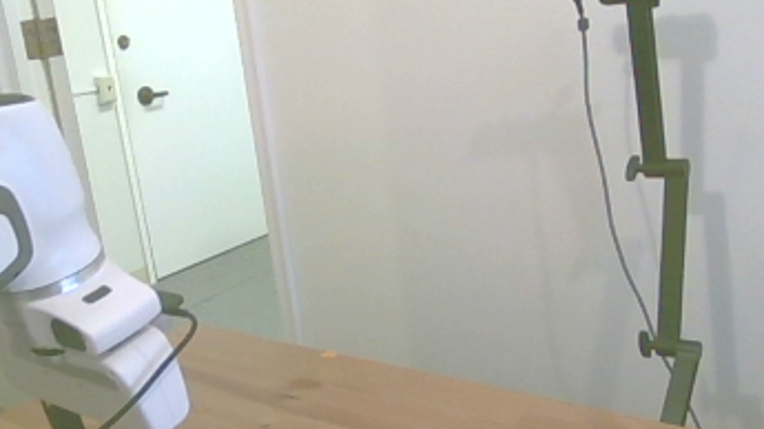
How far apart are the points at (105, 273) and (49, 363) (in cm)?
9.8
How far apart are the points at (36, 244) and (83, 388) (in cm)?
13.3
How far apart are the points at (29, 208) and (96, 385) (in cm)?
14.5
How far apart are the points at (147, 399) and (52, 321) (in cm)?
8.6
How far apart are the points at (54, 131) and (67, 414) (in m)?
0.253
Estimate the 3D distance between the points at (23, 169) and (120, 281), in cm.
10.8
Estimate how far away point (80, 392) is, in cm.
66.9
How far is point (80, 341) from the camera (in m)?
0.602
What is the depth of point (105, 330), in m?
0.595
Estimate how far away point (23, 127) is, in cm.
58.6
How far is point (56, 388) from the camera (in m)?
0.693
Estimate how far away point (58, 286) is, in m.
0.617
